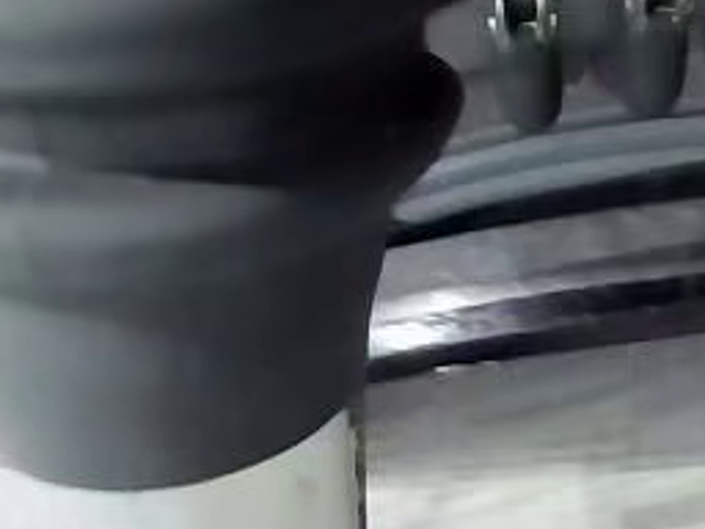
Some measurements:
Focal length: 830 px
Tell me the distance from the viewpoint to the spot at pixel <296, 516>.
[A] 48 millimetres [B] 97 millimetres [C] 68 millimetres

[C]

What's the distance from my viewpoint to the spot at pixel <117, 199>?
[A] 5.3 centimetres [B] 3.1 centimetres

[A]

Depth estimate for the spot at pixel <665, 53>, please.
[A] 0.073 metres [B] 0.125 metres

[B]

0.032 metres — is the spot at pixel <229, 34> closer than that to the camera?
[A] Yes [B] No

[B]

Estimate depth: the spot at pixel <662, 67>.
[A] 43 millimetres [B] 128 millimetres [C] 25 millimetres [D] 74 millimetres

[B]

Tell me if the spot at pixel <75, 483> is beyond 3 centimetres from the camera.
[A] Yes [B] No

[A]

